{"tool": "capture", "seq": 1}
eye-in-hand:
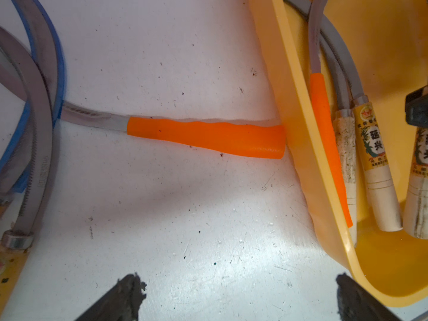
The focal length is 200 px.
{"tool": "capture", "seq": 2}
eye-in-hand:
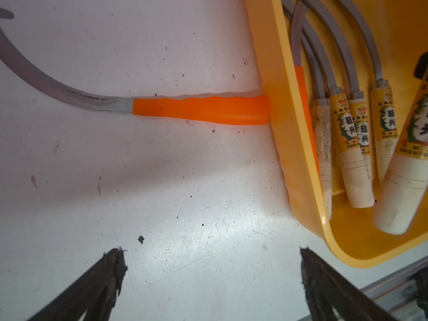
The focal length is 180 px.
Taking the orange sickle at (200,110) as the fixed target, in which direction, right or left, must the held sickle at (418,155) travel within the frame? left
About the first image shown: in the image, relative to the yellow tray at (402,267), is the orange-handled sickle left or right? left
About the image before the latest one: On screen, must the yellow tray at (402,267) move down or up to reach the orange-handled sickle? up
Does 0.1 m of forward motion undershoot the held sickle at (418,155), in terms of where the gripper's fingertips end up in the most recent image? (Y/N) N
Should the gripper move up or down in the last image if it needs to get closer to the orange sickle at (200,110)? up
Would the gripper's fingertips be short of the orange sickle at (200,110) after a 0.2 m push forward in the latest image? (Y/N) N
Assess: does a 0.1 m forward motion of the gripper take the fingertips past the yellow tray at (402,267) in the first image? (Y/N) Y
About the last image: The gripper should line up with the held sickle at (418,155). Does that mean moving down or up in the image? up
